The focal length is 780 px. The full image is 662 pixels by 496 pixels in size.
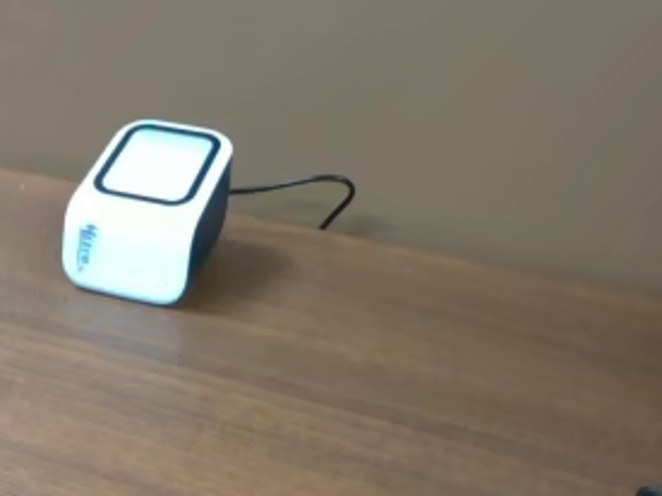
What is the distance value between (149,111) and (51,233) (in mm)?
140

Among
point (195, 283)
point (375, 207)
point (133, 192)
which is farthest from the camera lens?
point (375, 207)

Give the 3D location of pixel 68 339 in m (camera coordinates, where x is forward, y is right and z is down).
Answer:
(0.458, -0.160, 0.055)

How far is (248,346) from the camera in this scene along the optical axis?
47.8cm

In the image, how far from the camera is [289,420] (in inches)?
16.53

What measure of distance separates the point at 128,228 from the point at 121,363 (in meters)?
0.092

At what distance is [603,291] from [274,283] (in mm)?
251

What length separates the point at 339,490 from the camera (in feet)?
1.233

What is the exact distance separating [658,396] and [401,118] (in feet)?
0.875

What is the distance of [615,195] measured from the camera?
0.604 metres

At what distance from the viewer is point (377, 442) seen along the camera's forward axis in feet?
1.358

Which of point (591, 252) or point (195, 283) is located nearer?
point (195, 283)

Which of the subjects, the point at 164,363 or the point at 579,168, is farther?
the point at 579,168

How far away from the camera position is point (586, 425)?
1.484 ft

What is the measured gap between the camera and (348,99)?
2.018ft

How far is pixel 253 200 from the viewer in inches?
26.19

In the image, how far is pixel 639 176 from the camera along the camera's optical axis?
0.595 meters

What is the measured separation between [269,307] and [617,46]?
303mm

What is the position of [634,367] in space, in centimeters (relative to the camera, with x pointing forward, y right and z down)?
(51.6, 19.0, 7.6)

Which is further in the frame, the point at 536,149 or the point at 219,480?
the point at 536,149

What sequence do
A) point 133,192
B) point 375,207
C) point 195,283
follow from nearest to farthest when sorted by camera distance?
point 133,192, point 195,283, point 375,207

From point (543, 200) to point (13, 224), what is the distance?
16.21 inches

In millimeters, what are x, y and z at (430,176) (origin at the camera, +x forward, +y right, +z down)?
(627, 77, -57)
